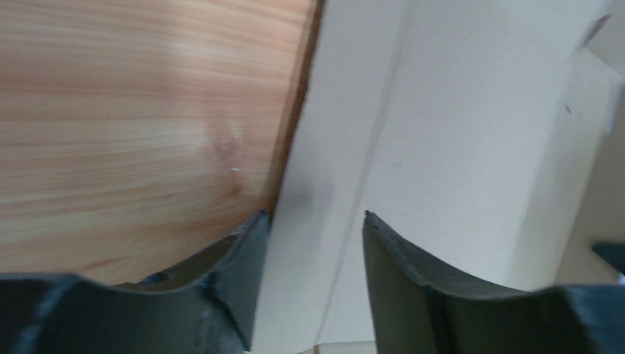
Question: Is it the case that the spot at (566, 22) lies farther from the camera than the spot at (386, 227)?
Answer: Yep.

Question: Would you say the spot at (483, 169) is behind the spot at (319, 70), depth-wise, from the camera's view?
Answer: Yep.

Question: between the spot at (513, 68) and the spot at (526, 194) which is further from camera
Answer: The spot at (526, 194).

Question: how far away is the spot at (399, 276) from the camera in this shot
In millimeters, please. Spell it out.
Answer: Eighty-two millimetres.

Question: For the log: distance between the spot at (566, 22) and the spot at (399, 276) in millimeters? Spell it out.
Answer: Two hundred eighty-seven millimetres.

